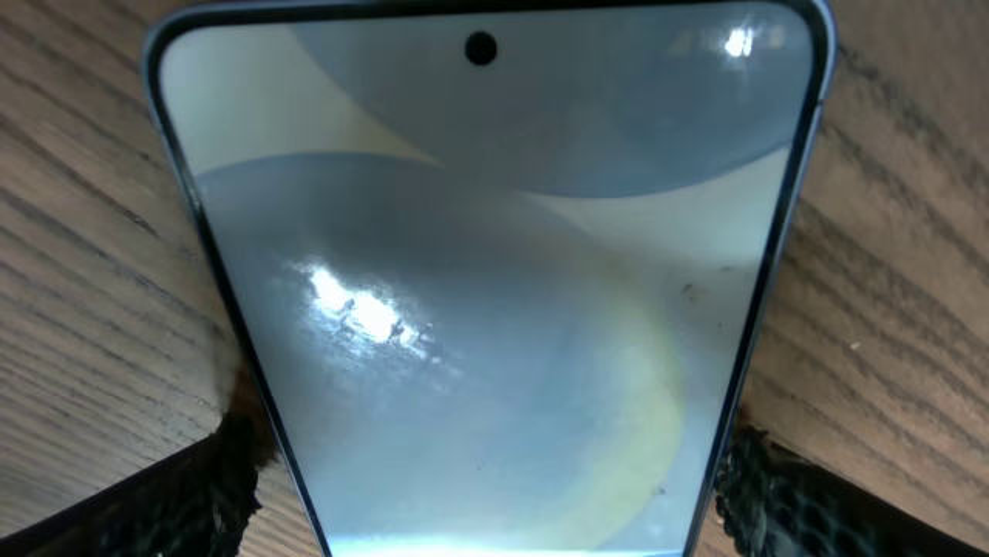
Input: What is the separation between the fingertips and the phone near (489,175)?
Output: ~56 millimeters
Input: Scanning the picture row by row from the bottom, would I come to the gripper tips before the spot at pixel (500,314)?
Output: yes
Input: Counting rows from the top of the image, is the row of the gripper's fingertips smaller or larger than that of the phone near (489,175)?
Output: larger
